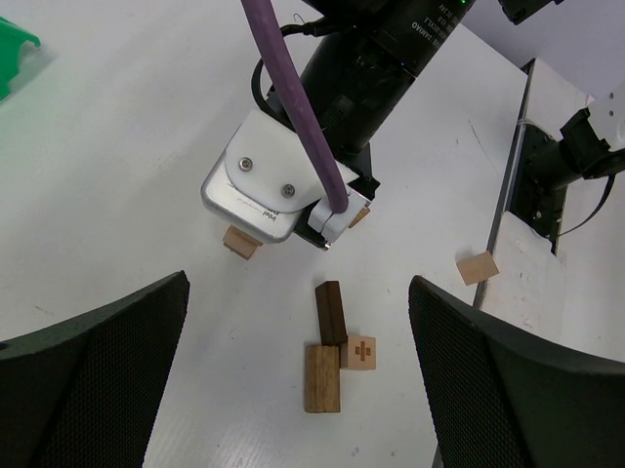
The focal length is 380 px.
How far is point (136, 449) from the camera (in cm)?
10.8
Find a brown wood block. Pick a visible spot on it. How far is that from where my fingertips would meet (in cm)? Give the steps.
Where the fingertips would meet: pixel (295, 281), depth ≈ 14.9 cm
Brown wood block: pixel (322, 382), depth ≈ 35.0 cm
Forward = object depth − fingertip depth = 35.0 − 14.9 = 20.1 cm
Right of the fingertips ≈ 1.7 cm
Down from the fingertips ≈ 11.7 cm
Straight-line distance = √(forward² + right² + down²) = √(20.1² + 1.7² + 11.7²) = 23.3 cm
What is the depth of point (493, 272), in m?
0.458
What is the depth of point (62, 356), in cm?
7.6
